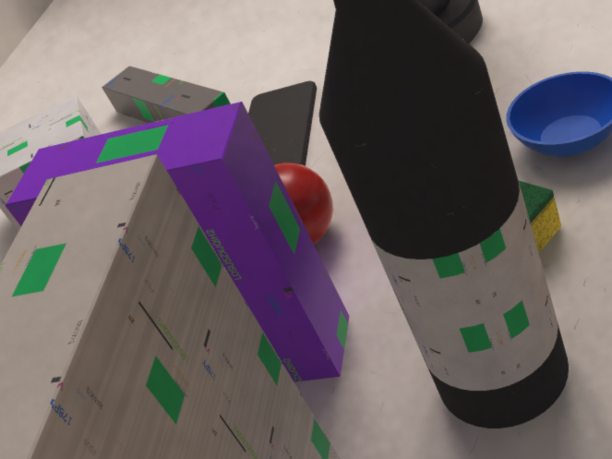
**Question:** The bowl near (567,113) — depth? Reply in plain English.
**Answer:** I'd estimate 751 millimetres.

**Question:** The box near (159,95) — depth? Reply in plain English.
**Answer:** I'd estimate 980 millimetres.

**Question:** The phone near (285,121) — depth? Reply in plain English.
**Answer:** I'd estimate 902 millimetres.

